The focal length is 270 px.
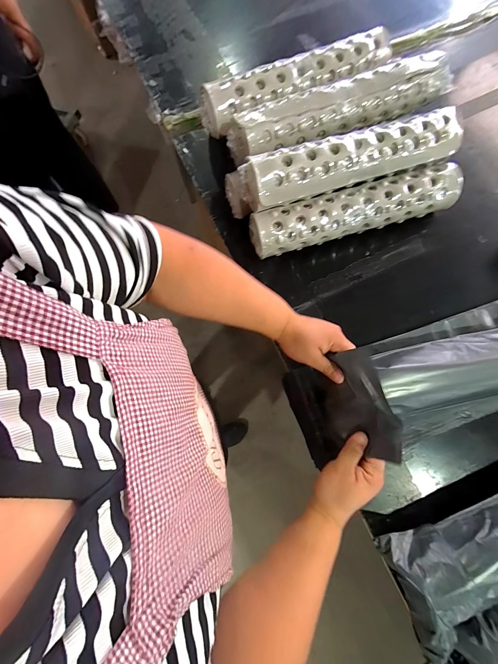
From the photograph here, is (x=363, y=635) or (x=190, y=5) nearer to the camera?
(x=190, y=5)

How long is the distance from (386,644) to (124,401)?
1.634 metres

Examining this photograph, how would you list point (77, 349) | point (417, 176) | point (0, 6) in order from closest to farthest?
point (77, 349), point (417, 176), point (0, 6)

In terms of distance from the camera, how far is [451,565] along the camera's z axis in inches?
14.35

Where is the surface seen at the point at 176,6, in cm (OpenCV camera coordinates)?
(-20.3, -91.1, 76.5)

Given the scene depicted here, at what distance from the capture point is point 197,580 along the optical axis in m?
0.220

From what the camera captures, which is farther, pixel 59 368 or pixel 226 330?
pixel 226 330

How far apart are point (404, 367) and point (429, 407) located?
3.60 inches

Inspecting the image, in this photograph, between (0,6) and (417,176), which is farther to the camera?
(0,6)

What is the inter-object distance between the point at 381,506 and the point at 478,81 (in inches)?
40.99

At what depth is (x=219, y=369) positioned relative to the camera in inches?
54.62

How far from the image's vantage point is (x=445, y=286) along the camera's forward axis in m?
0.537

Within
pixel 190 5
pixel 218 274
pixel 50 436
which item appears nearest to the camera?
pixel 50 436

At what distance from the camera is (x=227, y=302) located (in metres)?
0.367

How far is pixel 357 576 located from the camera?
1.325 m

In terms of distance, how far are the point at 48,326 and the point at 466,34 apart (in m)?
1.202

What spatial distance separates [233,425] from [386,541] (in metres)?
0.973

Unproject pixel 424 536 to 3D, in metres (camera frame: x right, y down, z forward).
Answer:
(0.257, 0.299, 0.400)

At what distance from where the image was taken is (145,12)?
79.1 cm

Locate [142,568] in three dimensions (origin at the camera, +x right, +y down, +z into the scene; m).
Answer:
(-0.072, 0.159, 0.184)

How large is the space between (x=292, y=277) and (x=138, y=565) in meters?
0.488

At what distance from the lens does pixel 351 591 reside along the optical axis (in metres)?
1.293

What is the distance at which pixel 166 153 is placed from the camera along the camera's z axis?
175.3 centimetres
